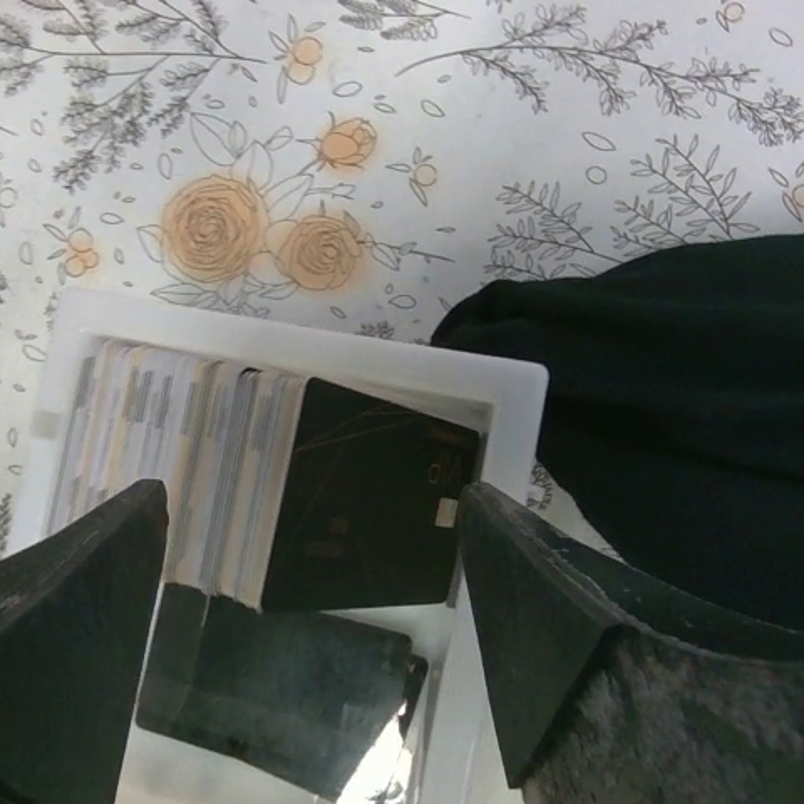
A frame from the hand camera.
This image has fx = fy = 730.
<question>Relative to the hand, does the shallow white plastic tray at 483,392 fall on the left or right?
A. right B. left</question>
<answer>A</answer>
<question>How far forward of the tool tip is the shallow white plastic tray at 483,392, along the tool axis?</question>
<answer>2.3 cm.</answer>
